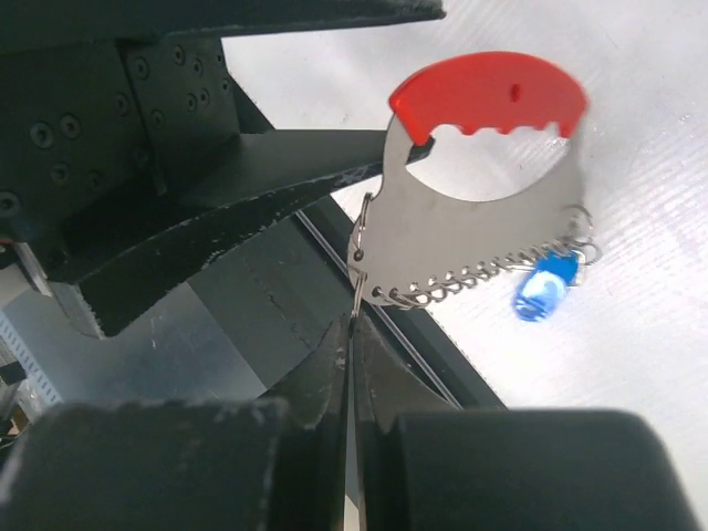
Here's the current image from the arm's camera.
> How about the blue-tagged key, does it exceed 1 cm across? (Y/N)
Y.
